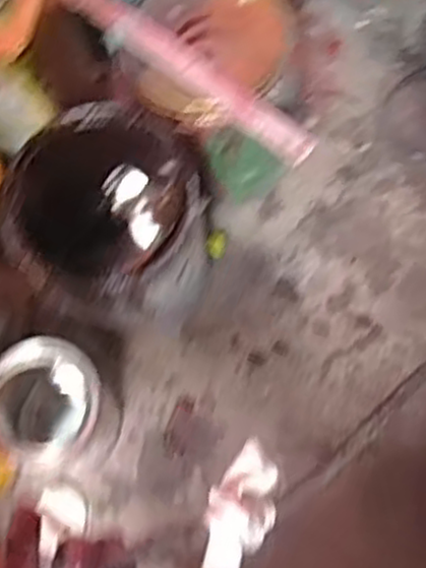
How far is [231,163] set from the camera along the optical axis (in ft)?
2.510

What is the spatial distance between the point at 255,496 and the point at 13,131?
432mm

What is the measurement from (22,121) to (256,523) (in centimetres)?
44.3

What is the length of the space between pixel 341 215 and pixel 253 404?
0.751 feet

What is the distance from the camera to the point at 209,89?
2.196ft

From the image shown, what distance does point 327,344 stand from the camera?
2.635ft

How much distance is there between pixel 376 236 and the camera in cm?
85.5

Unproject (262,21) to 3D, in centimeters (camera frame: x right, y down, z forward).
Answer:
(4.4, -23.0, 67.4)

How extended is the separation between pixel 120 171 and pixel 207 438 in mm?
299

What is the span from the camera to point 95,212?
2.872ft

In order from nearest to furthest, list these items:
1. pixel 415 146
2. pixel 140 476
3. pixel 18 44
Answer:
pixel 18 44 → pixel 140 476 → pixel 415 146

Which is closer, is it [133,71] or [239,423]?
[133,71]

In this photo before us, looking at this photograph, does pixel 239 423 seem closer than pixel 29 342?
No

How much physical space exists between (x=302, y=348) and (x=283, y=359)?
0.023 m

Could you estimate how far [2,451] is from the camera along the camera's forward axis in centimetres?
69.4

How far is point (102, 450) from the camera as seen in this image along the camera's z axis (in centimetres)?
78.6

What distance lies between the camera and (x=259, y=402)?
2.606ft

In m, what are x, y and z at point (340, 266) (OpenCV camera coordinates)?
(0.136, -0.019, 0.829)

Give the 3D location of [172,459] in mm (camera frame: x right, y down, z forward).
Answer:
(-41, 177, 789)

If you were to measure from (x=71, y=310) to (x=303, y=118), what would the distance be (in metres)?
0.334

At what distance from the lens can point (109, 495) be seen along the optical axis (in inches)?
30.52

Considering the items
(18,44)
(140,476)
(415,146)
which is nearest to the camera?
(18,44)

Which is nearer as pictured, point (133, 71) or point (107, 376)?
point (133, 71)
